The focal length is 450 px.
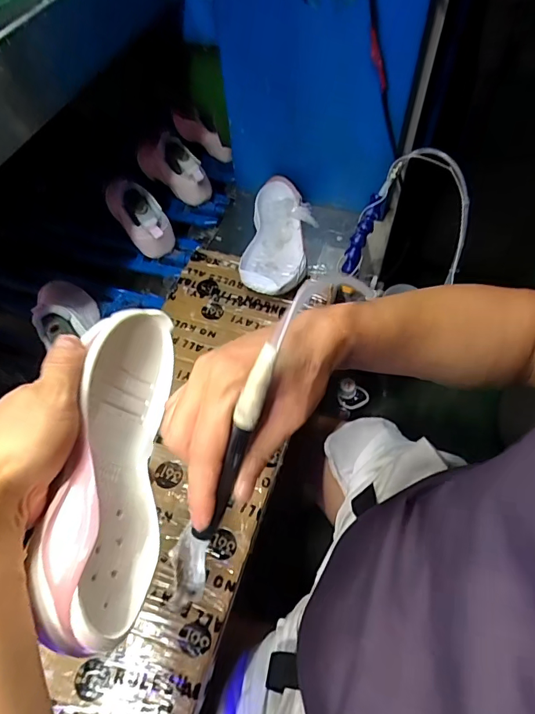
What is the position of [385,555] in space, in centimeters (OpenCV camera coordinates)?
(9.0, 15.1, 33.9)

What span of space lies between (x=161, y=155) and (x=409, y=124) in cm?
50.3

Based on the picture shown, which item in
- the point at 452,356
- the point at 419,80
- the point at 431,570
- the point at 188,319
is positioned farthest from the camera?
the point at 419,80

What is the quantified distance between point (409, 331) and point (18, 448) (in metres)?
0.264

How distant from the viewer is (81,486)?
272 millimetres

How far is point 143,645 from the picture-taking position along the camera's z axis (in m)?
0.449

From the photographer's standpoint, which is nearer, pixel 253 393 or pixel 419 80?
pixel 253 393

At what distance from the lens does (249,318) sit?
664mm

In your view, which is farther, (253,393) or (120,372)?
(120,372)

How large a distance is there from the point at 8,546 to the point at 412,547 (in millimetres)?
254

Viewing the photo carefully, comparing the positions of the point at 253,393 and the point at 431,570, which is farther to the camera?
the point at 431,570

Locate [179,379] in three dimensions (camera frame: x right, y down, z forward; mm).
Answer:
(-121, 31, 613)

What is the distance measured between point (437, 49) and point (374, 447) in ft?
2.002

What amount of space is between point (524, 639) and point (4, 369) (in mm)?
663

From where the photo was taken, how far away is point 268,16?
0.615m

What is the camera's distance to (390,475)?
22.40 inches

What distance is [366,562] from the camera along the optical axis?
0.362 m

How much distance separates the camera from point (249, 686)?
502 millimetres

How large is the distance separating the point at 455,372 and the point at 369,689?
22.6 centimetres

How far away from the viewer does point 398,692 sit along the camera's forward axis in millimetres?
256

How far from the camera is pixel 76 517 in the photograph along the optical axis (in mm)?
265

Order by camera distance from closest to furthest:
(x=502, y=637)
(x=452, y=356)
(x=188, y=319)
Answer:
(x=502, y=637) → (x=452, y=356) → (x=188, y=319)

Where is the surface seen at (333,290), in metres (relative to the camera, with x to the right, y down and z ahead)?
(0.104, -0.104, 0.703)
